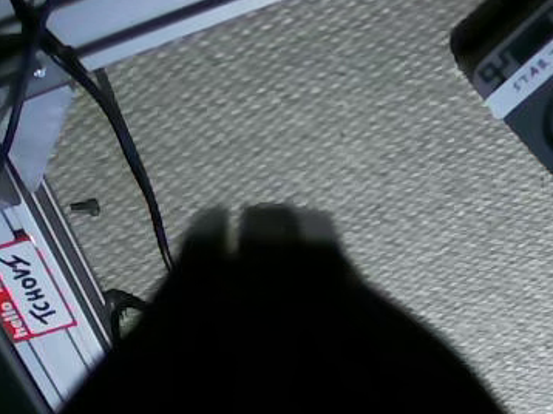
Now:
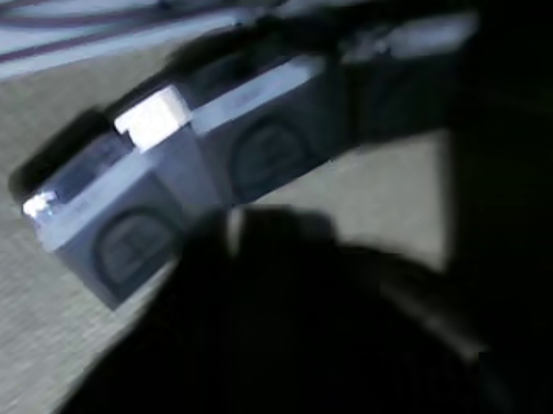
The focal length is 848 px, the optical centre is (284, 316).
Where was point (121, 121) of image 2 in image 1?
out of view
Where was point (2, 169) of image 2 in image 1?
[443, 26]
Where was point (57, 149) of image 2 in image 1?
out of view
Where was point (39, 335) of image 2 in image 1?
[468, 202]
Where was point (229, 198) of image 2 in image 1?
out of view
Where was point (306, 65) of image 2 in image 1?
out of view
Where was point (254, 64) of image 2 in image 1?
out of view
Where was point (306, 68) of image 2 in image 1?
out of view
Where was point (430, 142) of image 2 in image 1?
out of view
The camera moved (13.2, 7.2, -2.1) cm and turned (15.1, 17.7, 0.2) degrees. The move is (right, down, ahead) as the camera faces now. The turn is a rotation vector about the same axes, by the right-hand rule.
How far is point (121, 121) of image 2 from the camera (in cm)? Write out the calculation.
In image 1: out of view, so can't triangulate
Depth by eye ≈ 62.5 cm
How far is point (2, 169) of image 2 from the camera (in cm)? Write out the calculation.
In image 1: (443, 26)
Lens distortion: small
Without the rotation = (443, 26) rotated by (-15.1, -17.7, -0.2) degrees = (175, 263)
Parallax in x = 175 − 2 = 173 px
Pixels from centre = 175 − 284 = -109 px
Depth = (focal length × move right − pixels from centre × move ahead) ÷ parallax = (848 × 13.2 − (-109) × (-2.1)) ÷ 173 = (11193.6 − 228.9) ÷ 173 = 10964.7 ÷ 173 = 63.4 cm
